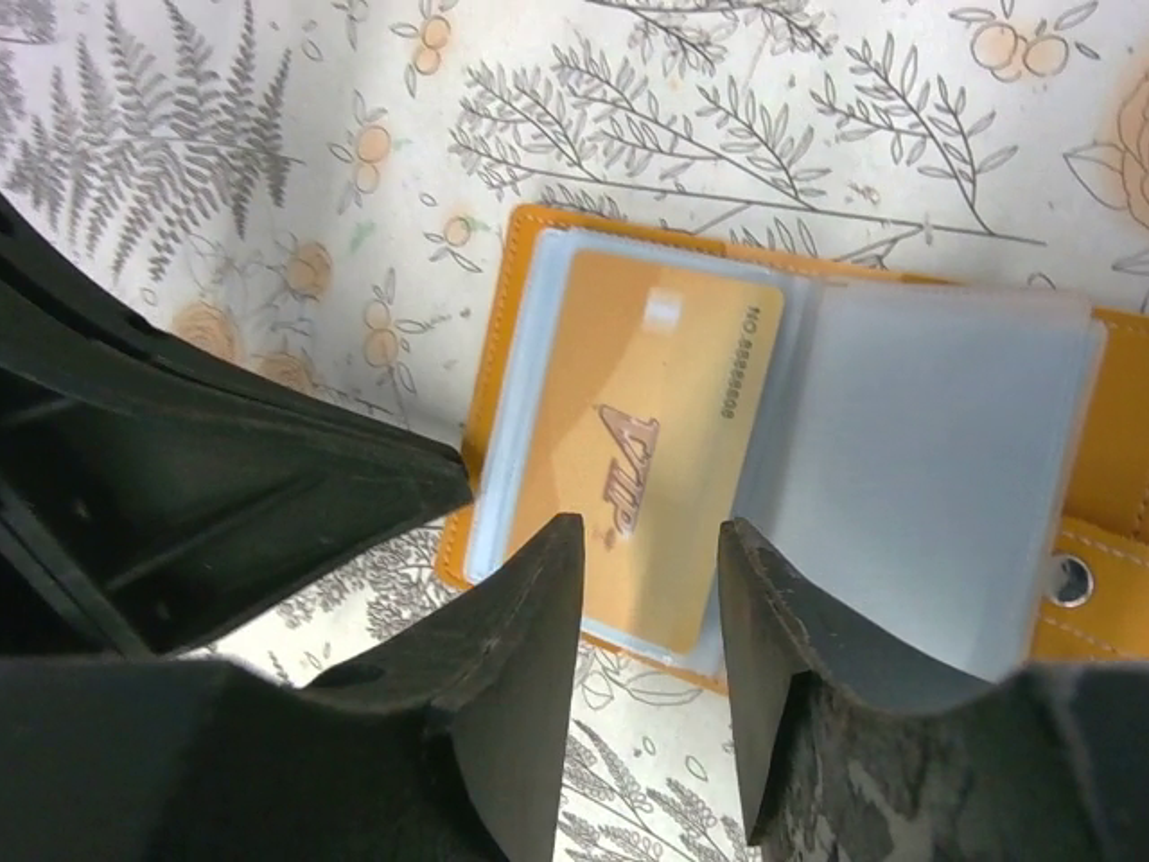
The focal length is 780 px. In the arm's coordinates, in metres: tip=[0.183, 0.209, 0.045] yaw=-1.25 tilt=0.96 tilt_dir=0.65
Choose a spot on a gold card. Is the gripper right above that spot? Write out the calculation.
Gold card: pixel (665, 327)
Spot straight below the gripper: (701, 523)
Offset right in the image ≈ -0.007 m
Offset up in the image ≈ 0.045 m
Image right, in the arm's axes = (cos(yaw), sin(yaw)) = (cos(-1.25), sin(-1.25)) = (0.315, -0.949)
Image up, in the arm's axes = (-sin(yaw), cos(yaw)) = (0.949, 0.315)
Move = offset right · image right + offset up · image up = -0.007 · (0.315, -0.949) + 0.045 · (0.949, 0.315) = (0.040, 0.021) m
Target = tip + move = (0.183, 0.209) + (0.040, 0.021) = (0.223, 0.230) m
Length of the move = √(0.040² + 0.021²) = 0.045 m
Lined up (within 0.02 m)? 0.045 ≥ 0.02, so no
